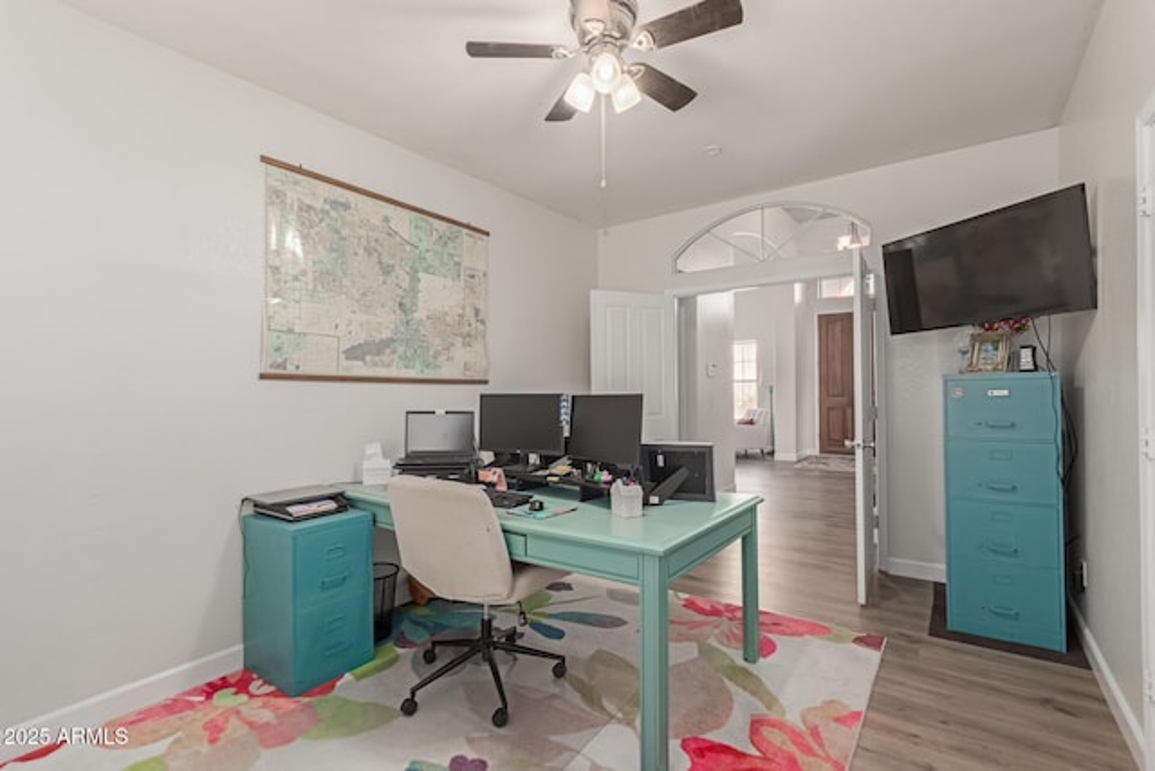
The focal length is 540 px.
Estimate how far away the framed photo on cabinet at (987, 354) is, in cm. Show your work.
Opposite edges: (967, 352), (1009, 352)
True size ≈ 23.6 cm
Size in pixels = 1009 − 967 = 42 px
Depth = focal length × true size / size in pixels = 540 × 23.6 / 42 = 303.4 cm
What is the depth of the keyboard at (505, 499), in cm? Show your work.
Opposite edges: (483, 489), (532, 496)
True size ≈ 21.4 cm
Size in pixels = √((532 − 483)² + (496 − 489)²) = 49 px
Depth = focal length × true size / size in pixels = 540 × 21.4 / 49 = 235.8 cm
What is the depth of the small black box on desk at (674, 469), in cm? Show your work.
Opposite edges: (641, 473), (714, 473)
True size ≈ 32.9 cm
Size in pixels = 714 − 641 = 73 px
Depth = focal length × true size / size in pixels = 540 × 32.9 / 73 = 243.4 cm
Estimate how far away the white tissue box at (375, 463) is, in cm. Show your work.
Opposite edges: (376, 441), (376, 485)
True size ≈ 23.7 cm
Size in pixels = 485 − 441 = 44 px
Depth = focal length × true size / size in pixels = 540 × 23.7 / 44 = 290.9 cm
